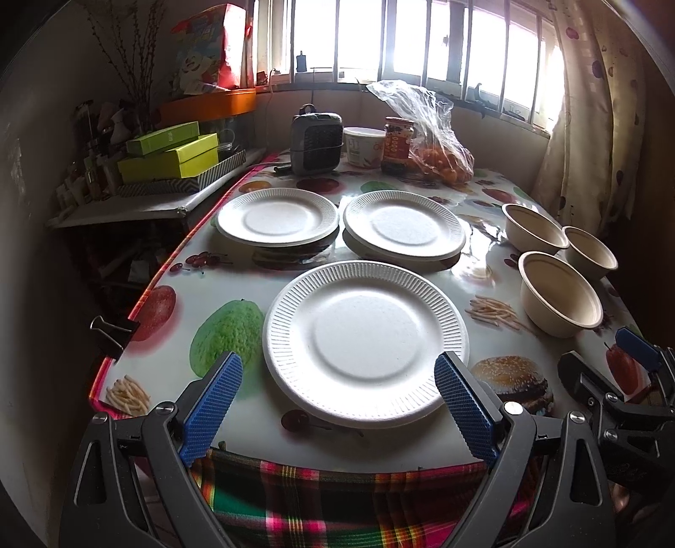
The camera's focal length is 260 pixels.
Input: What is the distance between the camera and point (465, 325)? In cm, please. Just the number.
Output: 21.5
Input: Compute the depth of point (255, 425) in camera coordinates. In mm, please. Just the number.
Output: 158
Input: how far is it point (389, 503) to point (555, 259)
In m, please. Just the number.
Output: 0.336
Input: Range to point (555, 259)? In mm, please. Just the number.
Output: 250
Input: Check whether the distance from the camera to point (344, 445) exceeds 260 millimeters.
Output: no
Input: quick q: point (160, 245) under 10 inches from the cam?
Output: no
